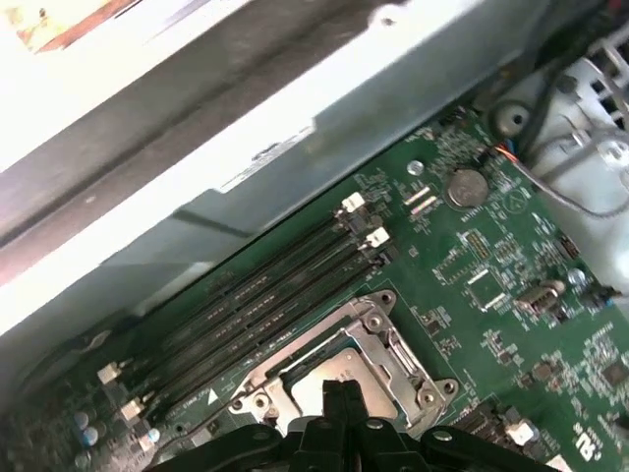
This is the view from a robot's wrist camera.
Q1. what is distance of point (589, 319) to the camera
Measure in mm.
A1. approximately 200mm

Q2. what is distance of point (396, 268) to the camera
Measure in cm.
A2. approximately 20.2cm

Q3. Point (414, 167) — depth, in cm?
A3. approximately 20.3cm

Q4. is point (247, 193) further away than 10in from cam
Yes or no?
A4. no

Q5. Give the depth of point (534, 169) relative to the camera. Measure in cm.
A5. approximately 21.8cm

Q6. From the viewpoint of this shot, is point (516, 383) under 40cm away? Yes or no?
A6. yes

